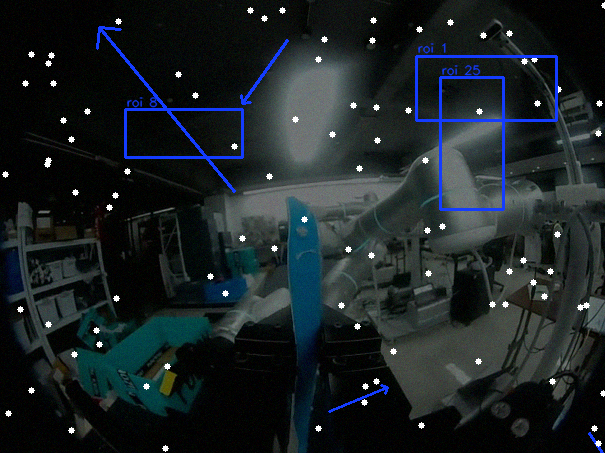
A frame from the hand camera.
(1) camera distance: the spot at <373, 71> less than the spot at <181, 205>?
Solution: yes
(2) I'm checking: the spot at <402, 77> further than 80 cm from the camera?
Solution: yes
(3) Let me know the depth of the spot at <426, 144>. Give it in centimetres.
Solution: 413 cm
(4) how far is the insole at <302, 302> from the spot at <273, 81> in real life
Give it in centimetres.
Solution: 295 cm
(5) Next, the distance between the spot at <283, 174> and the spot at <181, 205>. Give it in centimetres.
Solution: 314 cm
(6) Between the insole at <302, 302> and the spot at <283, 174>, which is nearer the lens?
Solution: the insole at <302, 302>
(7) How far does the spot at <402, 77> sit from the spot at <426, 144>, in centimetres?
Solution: 296 cm
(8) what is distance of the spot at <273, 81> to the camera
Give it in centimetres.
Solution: 212 cm
